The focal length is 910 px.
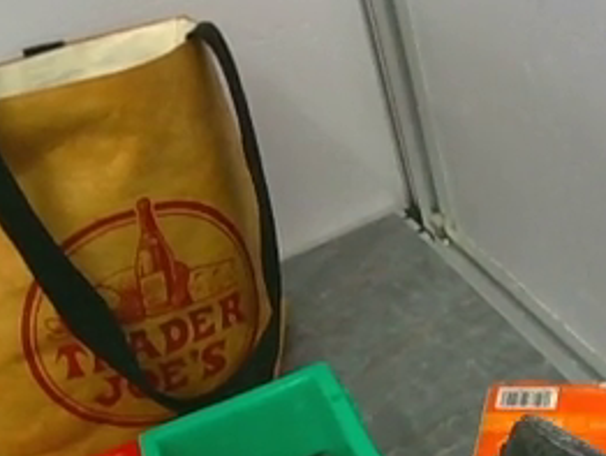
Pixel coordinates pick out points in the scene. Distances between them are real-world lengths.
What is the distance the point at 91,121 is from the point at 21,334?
13.7cm

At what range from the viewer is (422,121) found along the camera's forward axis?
30.77 inches

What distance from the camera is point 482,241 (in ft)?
2.465

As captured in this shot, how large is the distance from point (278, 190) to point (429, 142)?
0.443 feet

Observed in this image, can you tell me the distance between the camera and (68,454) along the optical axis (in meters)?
0.570

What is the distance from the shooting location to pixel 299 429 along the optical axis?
21.01 inches

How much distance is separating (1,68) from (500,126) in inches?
14.44

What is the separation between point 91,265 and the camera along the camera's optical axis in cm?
51.7

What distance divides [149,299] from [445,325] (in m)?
0.231

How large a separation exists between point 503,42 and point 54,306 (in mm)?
324

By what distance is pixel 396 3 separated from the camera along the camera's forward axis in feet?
2.425

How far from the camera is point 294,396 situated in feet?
1.721

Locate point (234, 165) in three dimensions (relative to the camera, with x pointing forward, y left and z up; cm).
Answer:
(57.4, 4.3, 3.8)

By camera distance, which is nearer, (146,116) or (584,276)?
(146,116)

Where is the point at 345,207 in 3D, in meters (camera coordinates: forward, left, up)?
(0.829, -0.038, 0.017)

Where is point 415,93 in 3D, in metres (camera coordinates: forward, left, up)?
(0.774, -0.092, 0.109)

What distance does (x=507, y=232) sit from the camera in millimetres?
691

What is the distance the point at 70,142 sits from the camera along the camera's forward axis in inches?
19.51

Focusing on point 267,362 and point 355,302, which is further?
point 355,302

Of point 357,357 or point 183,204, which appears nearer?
point 183,204

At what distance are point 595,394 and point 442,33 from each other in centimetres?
29.0

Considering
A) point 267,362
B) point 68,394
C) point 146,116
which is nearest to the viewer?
point 146,116

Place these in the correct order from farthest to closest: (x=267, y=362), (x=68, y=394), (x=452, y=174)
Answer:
(x=452, y=174)
(x=267, y=362)
(x=68, y=394)
